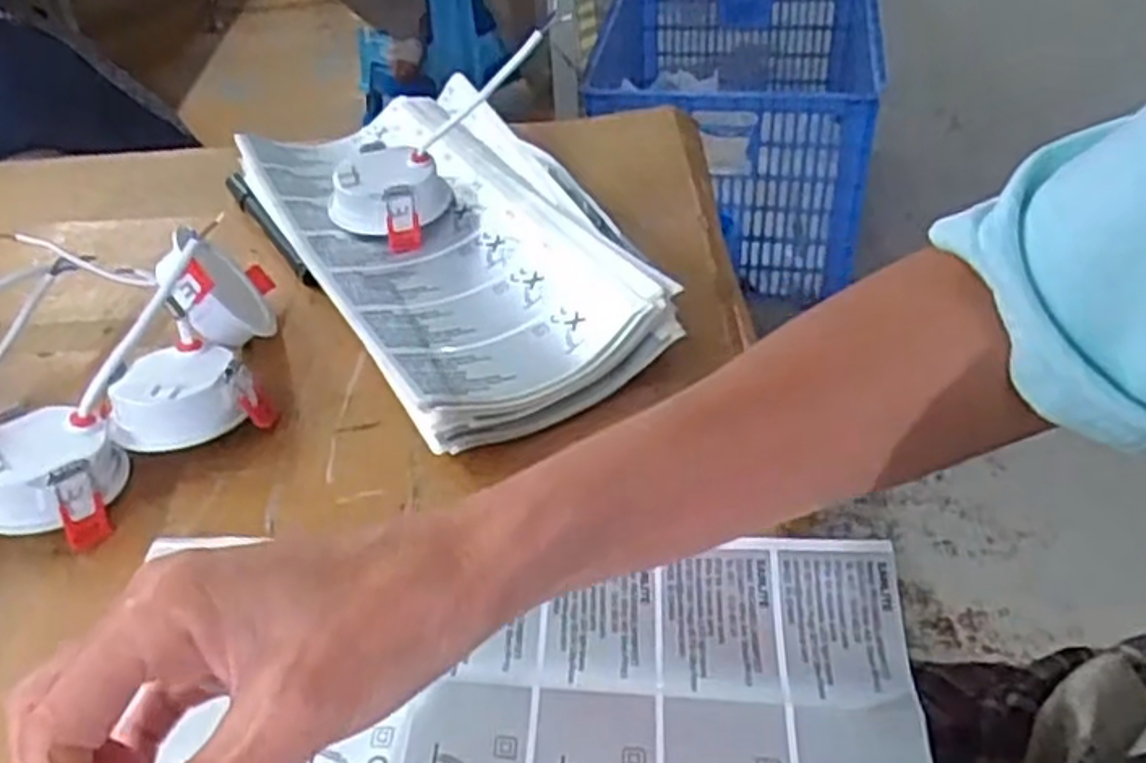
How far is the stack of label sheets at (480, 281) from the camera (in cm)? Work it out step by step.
Edges: (236, 137), (683, 334)
Physical size ≈ 27.7 cm
Size in pixels = √((683 − 236)² + (334 − 137)²) = 488 px
Focal length ≈ 980 px
Distance = focal length × physical size ÷ size in pixels = 980 × 27.7 ÷ 488 = 55.6 cm
